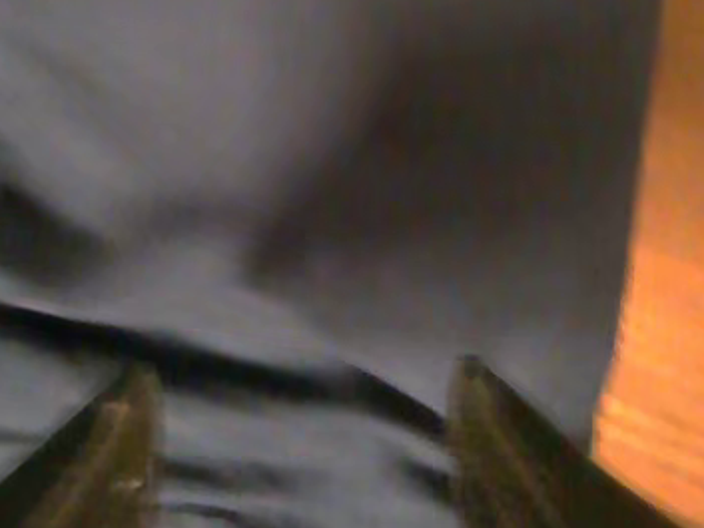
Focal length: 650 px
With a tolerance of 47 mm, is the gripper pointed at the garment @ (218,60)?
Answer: Yes
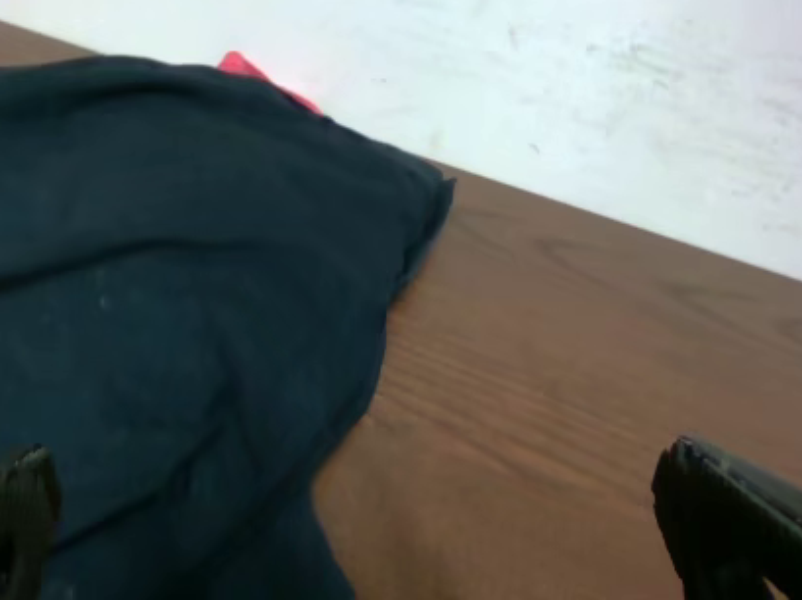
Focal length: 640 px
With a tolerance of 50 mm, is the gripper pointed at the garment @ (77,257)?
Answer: No
